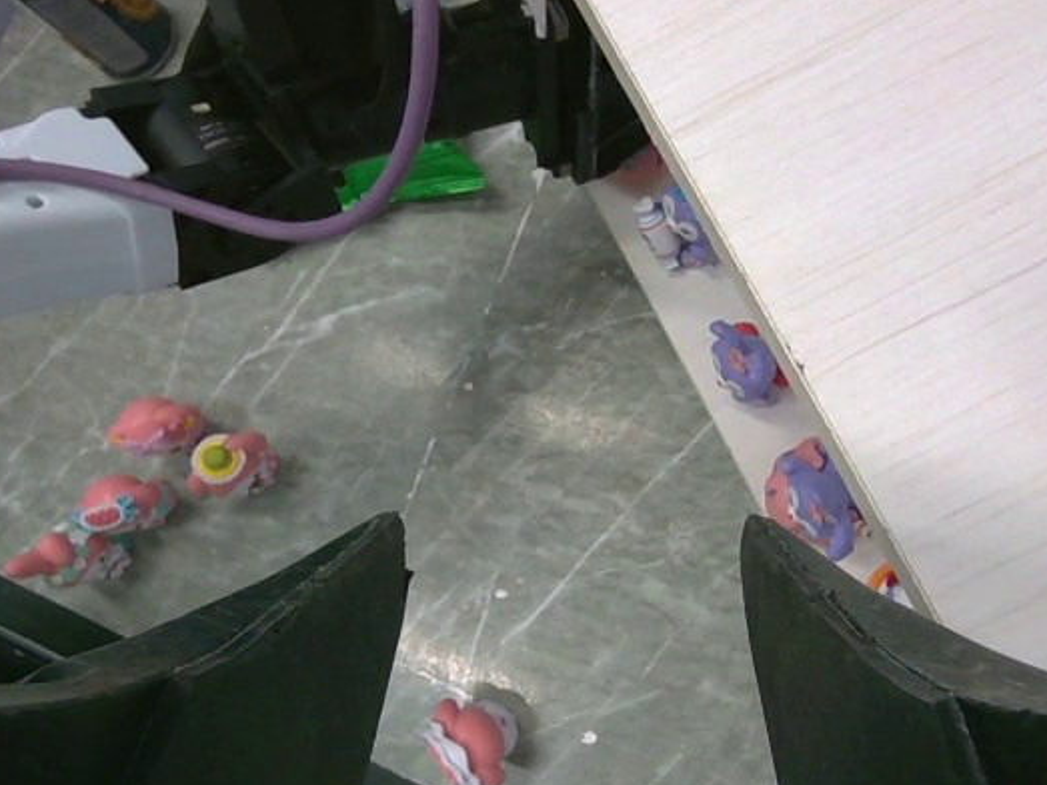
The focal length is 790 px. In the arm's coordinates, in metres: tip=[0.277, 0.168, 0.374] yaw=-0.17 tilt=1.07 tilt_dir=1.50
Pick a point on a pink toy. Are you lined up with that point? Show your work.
Pink toy: pixel (471, 737)
Spot straight below the gripper: (697, 573)
Offset right in the picture ~ -0.128 m
Offset up in the picture ~ -0.096 m
Picture right, in the arm's axes = (cos(yaw), sin(yaw)) = (cos(-0.17), sin(-0.17)) = (0.986, -0.169)
Picture up, in the arm's axes = (-sin(yaw), cos(yaw)) = (0.169, 0.986)
Move = offset right * picture right + offset up * picture up = -0.128 * (0.986, -0.169) + (-0.096) * (0.169, 0.986) = (-0.142, -0.073) m
New position = tip + move = (0.277, 0.168) + (-0.142, -0.073) = (0.135, 0.095) m
Distance to move = sqrt((-0.142)**2 + (-0.073)**2) = 0.160 m
Lined up (within 0.02 m)? 0.160 >= 0.02, so no
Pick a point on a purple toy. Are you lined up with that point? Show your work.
Purple toy: pixel (809, 501)
Spot straight below the gripper: (697, 573)
Offset right in the picture ~ 0.062 m
Offset up in the picture ~ 0.032 m
Picture right, in the arm's axes = (cos(yaw), sin(yaw)) = (cos(-0.17), sin(-0.17)) = (0.986, -0.169)
Picture up, in the arm's axes = (-sin(yaw), cos(yaw)) = (0.169, 0.986)
Move = offset right * picture right + offset up * picture up = 0.062 * (0.986, -0.169) + 0.032 * (0.169, 0.986) = (0.067, 0.021) m
New position = tip + move = (0.277, 0.168) + (0.067, 0.021) = (0.344, 0.189) m
Distance to move = sqrt(0.067**2 + 0.021**2) = 0.070 m
Lined up (within 0.02 m)? 0.070 >= 0.02, so no
